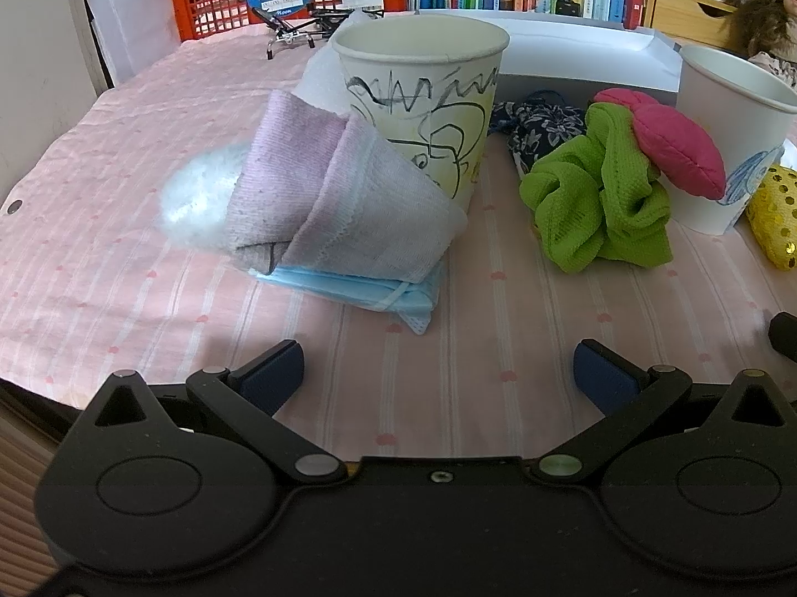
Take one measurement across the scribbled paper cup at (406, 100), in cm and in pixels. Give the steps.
Physical size ≈ 6.2 cm
Edge pixels: (344, 86), (489, 119)
Size in the image = √((489 - 344)² + (119 - 86)²) = 149 px
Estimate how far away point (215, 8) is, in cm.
48.8
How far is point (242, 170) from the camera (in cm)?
12.1
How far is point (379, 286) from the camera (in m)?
0.149
